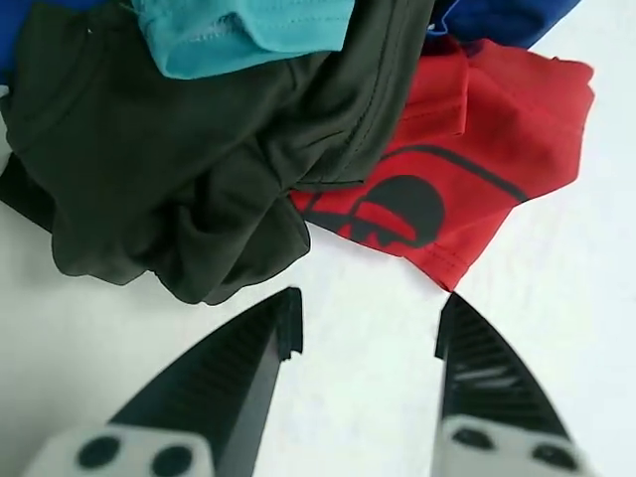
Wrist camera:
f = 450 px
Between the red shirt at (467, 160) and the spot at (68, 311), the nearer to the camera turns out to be the red shirt at (467, 160).
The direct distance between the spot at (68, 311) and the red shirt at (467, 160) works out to 0.194 m.
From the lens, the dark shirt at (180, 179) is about 0.162 m away.
